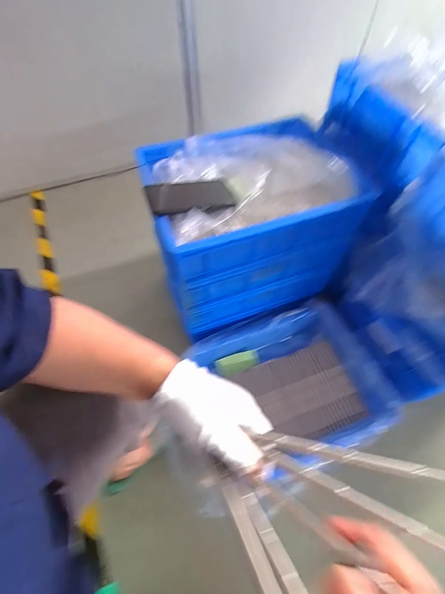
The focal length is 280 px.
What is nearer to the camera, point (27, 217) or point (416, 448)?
point (416, 448)

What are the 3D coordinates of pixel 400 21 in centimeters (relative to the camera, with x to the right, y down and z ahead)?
(77.3, -119.4, 121.8)

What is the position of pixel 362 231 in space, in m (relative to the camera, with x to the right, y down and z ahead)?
(0.294, -0.139, 0.591)

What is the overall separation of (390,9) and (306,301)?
137.2 centimetres

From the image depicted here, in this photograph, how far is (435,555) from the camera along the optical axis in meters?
0.585

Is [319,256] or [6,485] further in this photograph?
[319,256]

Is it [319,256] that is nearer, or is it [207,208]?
[207,208]

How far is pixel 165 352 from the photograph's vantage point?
0.955ft

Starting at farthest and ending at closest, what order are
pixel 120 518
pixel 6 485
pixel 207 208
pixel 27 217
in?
pixel 27 217 > pixel 120 518 > pixel 207 208 > pixel 6 485

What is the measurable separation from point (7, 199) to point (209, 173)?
35.64 inches

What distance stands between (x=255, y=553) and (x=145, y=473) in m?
0.522

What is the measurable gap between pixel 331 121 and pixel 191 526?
92.2 centimetres

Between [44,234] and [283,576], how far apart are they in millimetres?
1180

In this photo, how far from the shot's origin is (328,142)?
2.081 ft

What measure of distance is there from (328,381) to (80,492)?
57.5 centimetres

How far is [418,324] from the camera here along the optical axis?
53.4 centimetres

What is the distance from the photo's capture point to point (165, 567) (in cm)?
55.6

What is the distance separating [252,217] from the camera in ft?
1.807

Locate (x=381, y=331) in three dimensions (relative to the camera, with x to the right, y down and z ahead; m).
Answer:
(0.389, 0.086, 0.687)

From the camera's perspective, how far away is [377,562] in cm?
18.4

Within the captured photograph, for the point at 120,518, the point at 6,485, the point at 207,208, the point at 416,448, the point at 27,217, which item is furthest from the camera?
the point at 27,217

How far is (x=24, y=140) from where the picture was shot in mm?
769

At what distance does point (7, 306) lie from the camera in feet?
0.874
